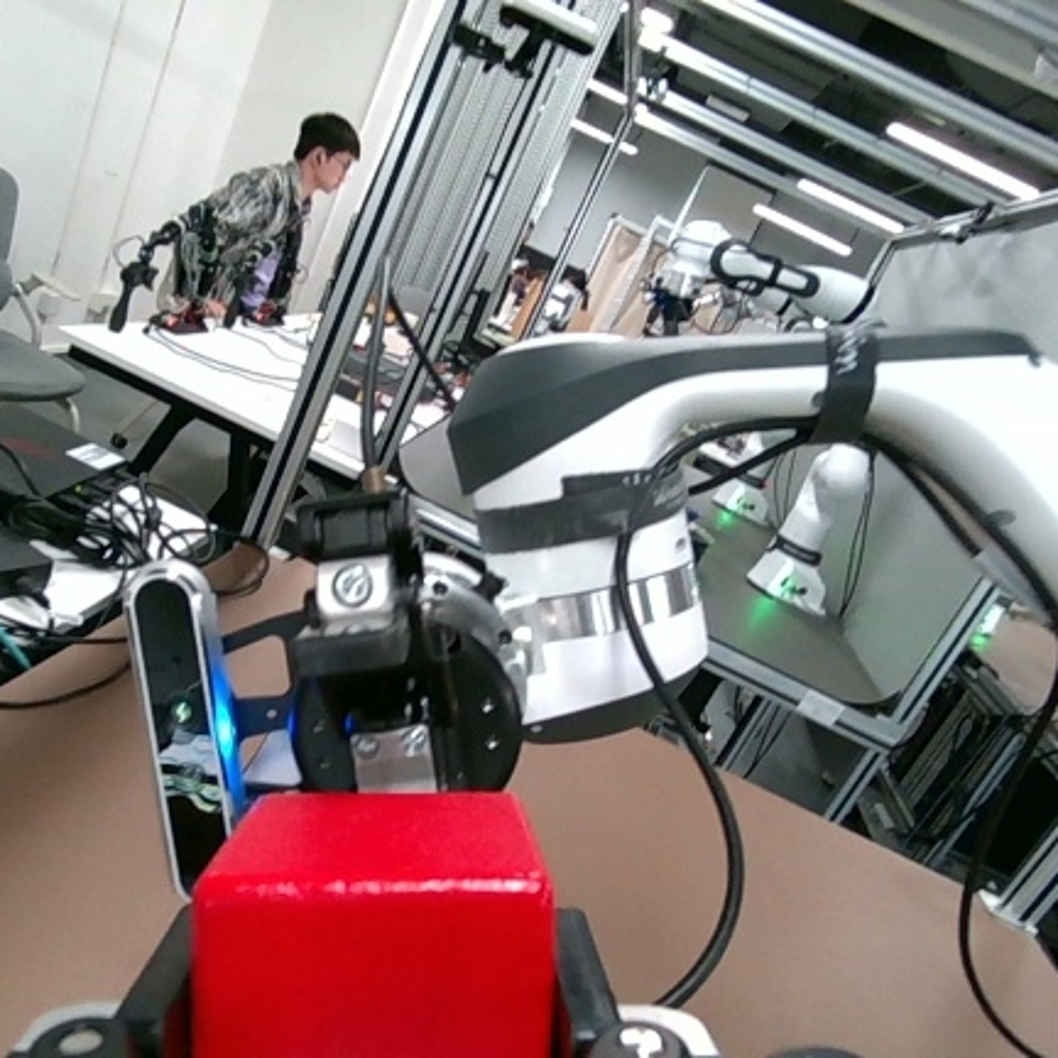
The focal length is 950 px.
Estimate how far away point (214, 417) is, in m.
2.145
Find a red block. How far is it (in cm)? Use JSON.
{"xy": [375, 983], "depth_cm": 12.6}
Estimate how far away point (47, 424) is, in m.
1.315
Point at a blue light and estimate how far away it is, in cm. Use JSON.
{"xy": [226, 728], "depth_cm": 30.9}
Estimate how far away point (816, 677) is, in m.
2.117
